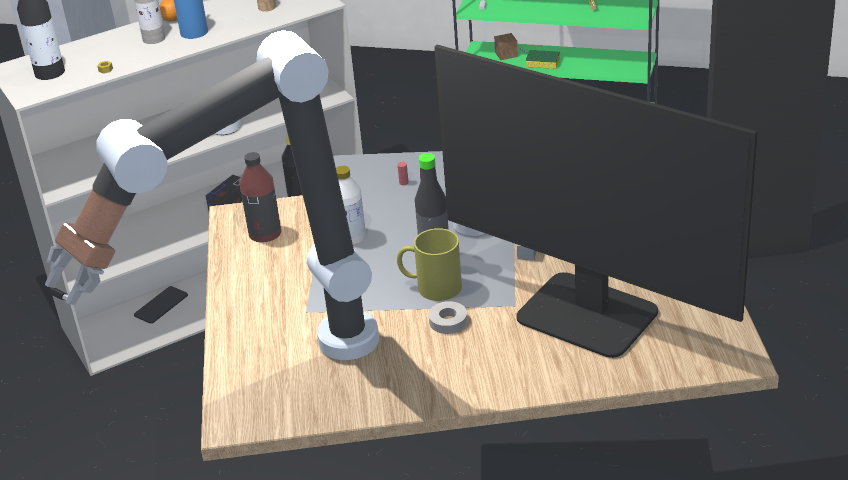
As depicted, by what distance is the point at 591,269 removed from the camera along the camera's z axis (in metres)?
2.487

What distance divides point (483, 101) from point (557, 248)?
30.0 cm

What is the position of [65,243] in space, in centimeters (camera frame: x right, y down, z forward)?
(-55.5, 0.5, 217.2)

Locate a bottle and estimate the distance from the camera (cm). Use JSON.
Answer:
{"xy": [259, 201], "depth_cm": 276.6}

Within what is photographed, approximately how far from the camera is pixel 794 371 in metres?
3.712

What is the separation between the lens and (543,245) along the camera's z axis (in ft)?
8.289

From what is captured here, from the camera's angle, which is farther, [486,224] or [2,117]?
[2,117]

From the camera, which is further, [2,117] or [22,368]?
[22,368]

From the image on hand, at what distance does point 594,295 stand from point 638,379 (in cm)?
19.4

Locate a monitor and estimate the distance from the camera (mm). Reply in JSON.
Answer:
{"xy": [597, 195], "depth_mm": 2385}

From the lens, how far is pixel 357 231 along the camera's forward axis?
278.2cm

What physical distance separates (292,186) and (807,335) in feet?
4.880

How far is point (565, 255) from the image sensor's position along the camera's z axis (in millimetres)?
2506

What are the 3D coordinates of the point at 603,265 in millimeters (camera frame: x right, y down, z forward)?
(315, 45, 2463)

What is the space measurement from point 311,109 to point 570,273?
681mm

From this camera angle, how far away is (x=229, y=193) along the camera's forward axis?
3.944m

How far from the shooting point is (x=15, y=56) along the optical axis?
217.32 inches

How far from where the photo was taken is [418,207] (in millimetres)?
2647

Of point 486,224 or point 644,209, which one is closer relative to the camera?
point 644,209
